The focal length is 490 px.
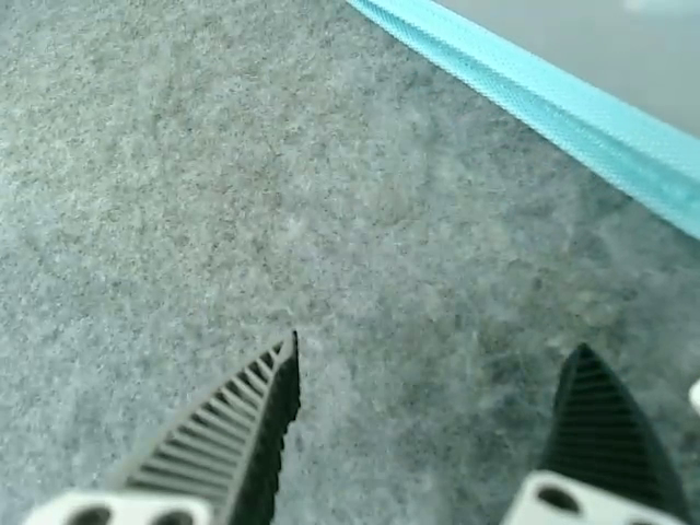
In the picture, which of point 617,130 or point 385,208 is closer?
point 617,130

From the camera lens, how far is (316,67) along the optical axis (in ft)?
0.706

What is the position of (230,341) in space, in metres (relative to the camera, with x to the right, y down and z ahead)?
(-0.044, 0.029, 0.182)

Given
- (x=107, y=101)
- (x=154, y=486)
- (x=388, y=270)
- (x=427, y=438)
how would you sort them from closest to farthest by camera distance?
(x=154, y=486) → (x=427, y=438) → (x=388, y=270) → (x=107, y=101)

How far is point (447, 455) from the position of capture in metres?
0.148

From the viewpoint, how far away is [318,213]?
0.189m

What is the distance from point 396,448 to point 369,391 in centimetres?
1.9

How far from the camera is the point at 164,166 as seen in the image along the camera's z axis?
0.222 m

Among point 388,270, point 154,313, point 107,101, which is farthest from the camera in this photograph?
point 107,101

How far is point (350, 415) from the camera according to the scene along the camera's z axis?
0.526ft

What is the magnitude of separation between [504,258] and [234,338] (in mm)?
100

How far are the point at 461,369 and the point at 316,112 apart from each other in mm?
120

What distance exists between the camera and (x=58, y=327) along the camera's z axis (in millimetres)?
209

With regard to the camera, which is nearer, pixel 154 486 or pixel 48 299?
pixel 154 486

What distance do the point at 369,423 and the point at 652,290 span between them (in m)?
0.094

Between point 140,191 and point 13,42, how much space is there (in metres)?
0.166

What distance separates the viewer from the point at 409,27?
0.206m

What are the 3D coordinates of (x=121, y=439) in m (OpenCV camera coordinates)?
(-0.083, 0.064, 0.182)

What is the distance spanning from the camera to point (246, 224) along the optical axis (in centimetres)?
19.7

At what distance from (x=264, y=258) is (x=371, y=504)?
94mm

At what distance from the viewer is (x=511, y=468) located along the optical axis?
0.141m

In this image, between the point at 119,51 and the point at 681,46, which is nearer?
the point at 681,46

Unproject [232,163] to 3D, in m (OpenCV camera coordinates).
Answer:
(-0.050, -0.043, 0.211)
